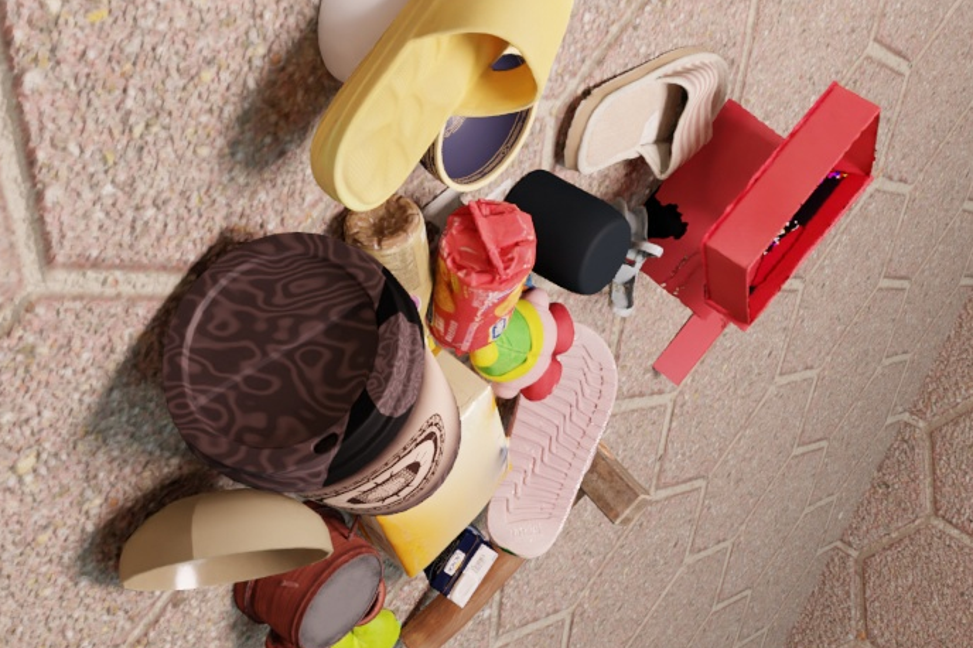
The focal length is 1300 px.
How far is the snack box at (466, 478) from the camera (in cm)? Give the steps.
Opposite edges: (487, 382), (398, 566)
Actual size ≈ 17.9 cm
Size in the image = √((487 − 398)² + (566 − 382)²) = 204 px
Depth = focal length × actual size ÷ size in the image = 1300 × 17.9 ÷ 204 = 114.1 cm
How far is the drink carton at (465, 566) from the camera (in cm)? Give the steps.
Opposite edges: (483, 533), (434, 590)
Actual size ≈ 7.3 cm
Size in the image = √((483 − 434)² + (590 − 533)²) = 75 px
Depth = focal length × actual size ÷ size in the image = 1300 × 7.3 ÷ 75 = 126.5 cm
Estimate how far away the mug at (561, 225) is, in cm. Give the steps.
Opposite edges: (504, 197), (624, 260)
Actual size ≈ 12.0 cm
Size in the image = √((624 − 504)² + (260 − 197)²) = 136 px
Depth = focal length × actual size ÷ size in the image = 1300 × 12.0 ÷ 136 = 114.7 cm
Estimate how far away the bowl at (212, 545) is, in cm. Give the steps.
Opposite edges: (118, 559), (326, 524)
Actual size ≈ 15.3 cm
Size in the image = √((326 − 118)² + (559 − 524)²) = 211 px
Depth = focal length × actual size ÷ size in the image = 1300 × 15.3 ÷ 211 = 94.3 cm
